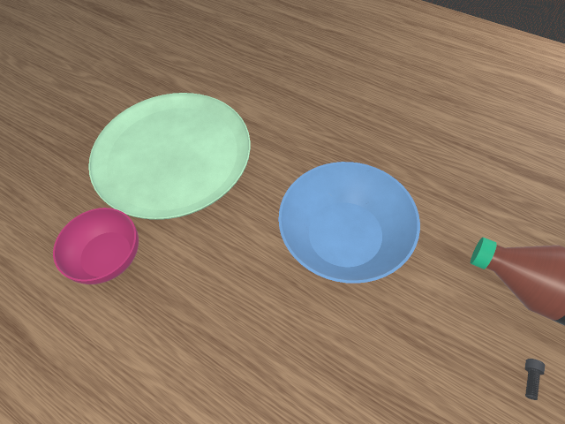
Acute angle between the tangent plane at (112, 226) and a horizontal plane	44°
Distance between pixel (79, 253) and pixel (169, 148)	17.3 cm
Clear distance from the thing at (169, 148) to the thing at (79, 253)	0.9 cm
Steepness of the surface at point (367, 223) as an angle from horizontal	0°
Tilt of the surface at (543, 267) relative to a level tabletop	31°
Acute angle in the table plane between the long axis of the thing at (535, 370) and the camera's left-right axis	67°
